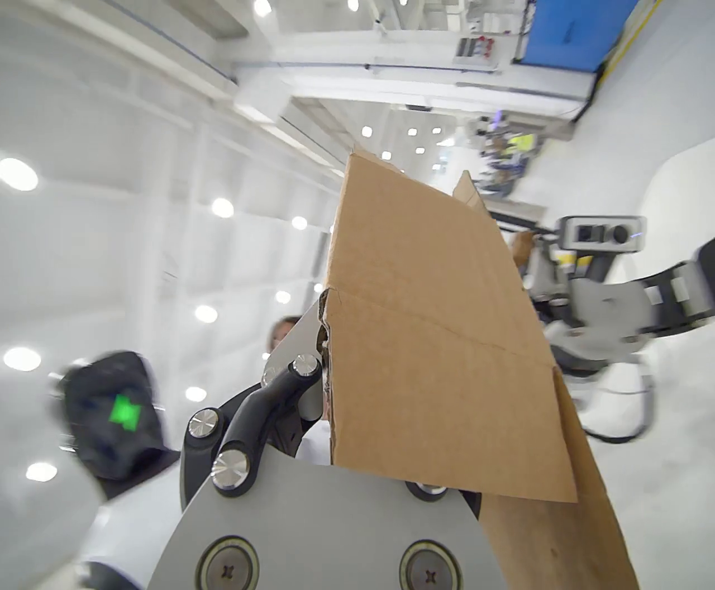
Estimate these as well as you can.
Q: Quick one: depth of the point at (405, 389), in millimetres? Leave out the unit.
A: 62
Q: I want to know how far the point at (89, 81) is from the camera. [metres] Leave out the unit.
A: 2.260
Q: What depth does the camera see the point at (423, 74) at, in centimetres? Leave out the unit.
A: 295.1
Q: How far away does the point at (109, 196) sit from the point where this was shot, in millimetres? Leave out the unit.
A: 2714
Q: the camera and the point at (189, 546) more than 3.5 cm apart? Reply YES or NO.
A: YES
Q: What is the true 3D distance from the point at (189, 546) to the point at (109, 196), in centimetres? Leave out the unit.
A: 369.1
